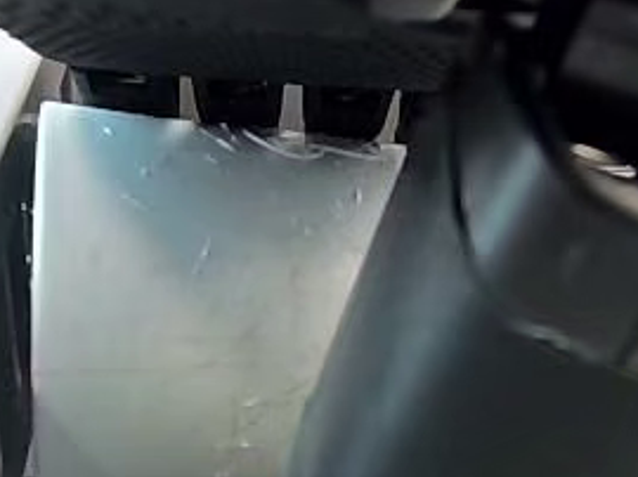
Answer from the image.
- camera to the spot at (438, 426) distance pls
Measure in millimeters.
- 61 millimeters
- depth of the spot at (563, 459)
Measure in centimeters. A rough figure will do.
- 6 centimeters
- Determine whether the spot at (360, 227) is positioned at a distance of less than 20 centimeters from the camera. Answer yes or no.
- yes
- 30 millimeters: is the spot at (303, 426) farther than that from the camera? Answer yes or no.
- yes
